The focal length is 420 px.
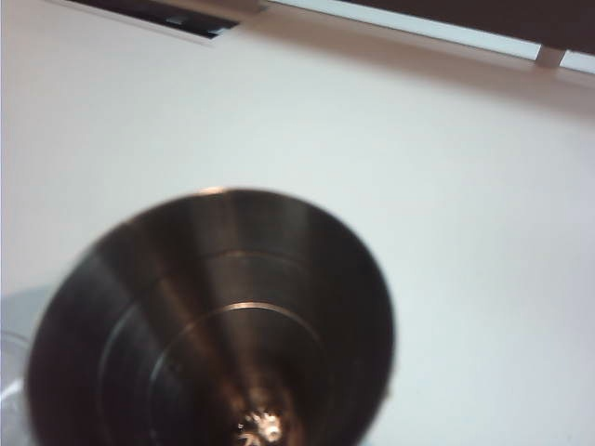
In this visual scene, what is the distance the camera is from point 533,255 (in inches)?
9.52

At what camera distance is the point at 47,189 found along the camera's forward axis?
0.26 metres

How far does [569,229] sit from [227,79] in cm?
29.2

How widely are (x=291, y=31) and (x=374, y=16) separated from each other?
10.8 cm

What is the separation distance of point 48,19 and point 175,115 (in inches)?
10.53

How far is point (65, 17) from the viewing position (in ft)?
1.55

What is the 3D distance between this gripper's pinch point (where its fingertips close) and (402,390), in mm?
105

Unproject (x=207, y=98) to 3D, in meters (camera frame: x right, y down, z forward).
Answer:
(-0.080, -0.104, 0.355)

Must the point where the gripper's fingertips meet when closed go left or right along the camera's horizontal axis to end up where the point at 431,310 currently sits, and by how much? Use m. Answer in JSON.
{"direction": "right", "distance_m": 0.073}

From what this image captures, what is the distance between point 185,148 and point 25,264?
12.6cm

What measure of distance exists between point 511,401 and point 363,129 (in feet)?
0.71

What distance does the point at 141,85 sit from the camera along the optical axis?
36.5 centimetres

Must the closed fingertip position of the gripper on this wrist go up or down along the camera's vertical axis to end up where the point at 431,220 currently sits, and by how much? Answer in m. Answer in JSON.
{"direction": "up", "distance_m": 0.038}

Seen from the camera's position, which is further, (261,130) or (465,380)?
(261,130)

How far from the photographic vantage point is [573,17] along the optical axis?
0.38 meters

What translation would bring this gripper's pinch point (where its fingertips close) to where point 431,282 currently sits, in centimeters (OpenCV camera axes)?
(7.7, -0.5, 12.9)

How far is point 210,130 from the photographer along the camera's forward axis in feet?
1.05

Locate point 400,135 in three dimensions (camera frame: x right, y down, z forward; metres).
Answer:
(0.075, -0.067, 0.327)

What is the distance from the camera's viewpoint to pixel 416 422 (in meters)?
0.17

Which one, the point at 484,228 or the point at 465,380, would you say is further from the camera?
the point at 484,228

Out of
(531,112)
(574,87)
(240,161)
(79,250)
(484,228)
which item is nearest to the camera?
(79,250)

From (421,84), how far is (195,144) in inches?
8.55

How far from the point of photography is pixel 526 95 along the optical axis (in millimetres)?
383

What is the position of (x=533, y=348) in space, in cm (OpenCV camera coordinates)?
(10.7, 5.9, 19.8)

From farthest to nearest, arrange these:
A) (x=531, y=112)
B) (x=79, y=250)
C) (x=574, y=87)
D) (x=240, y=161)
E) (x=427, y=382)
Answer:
(x=574, y=87) > (x=531, y=112) > (x=240, y=161) > (x=79, y=250) > (x=427, y=382)

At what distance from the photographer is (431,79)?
0.40 meters
